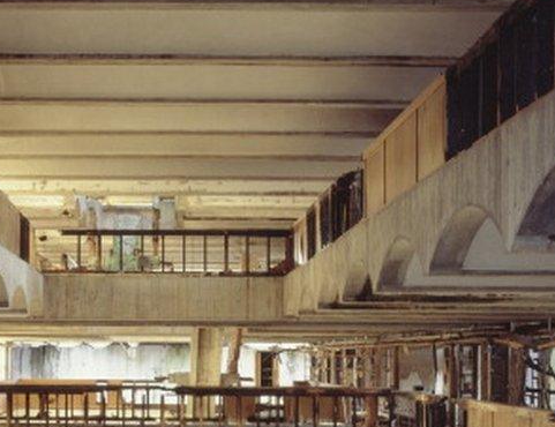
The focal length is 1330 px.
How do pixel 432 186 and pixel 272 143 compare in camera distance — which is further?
pixel 272 143

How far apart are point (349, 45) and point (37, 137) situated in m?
7.94

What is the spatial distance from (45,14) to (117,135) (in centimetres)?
719

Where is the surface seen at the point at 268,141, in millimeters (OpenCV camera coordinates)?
(-158, -1235, 22804)

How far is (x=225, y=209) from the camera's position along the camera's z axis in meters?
32.0

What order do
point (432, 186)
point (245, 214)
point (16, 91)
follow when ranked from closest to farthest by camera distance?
point (432, 186), point (16, 91), point (245, 214)

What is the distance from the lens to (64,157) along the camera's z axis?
80.3 feet

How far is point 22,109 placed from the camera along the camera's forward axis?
20.3 meters

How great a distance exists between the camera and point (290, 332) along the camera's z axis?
38444 mm

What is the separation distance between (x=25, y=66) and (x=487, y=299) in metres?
6.98

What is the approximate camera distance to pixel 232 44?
1642cm

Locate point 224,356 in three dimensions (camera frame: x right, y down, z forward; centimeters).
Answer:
(-235, 628, 5903)

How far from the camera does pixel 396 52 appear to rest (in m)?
16.7

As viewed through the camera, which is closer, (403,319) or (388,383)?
(403,319)

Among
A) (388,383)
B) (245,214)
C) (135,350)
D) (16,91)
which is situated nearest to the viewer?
(16,91)

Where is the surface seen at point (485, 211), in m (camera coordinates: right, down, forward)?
(1.69, -0.02, 11.02)

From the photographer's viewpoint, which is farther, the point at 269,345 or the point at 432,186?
the point at 269,345

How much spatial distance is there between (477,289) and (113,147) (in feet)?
33.0

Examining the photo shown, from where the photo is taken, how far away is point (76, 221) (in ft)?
106

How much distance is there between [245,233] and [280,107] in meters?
11.4

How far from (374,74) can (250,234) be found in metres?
14.1

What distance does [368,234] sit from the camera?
17.6 m

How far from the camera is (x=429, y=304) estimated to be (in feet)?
62.7
